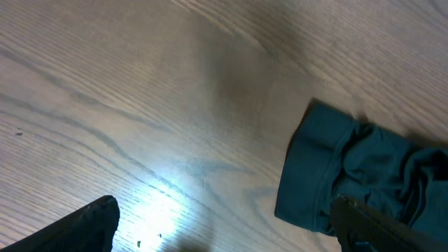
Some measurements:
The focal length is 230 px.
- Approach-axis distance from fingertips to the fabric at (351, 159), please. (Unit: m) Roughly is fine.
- It's 0.24 m.
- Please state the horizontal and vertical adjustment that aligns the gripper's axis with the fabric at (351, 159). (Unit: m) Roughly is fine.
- Go 0.20 m to the right and 0.14 m down.
